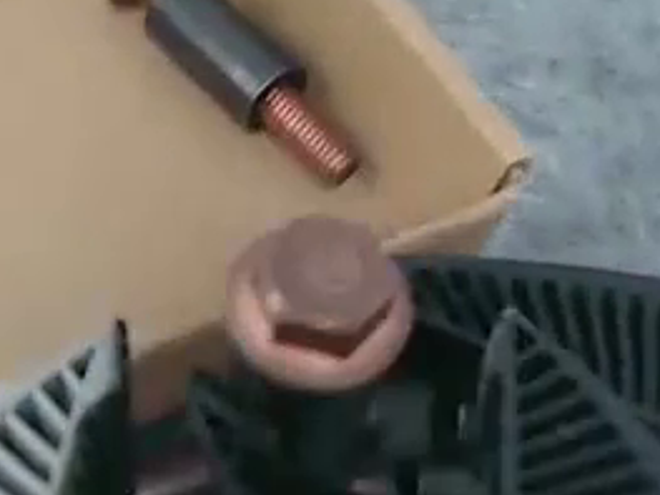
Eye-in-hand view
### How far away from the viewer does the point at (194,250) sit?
Approx. 22.6 cm

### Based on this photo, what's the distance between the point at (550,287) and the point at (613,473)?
Approx. 5.1 cm

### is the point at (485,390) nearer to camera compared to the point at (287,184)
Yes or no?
Yes

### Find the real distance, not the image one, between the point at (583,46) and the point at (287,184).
Approx. 8.7 cm

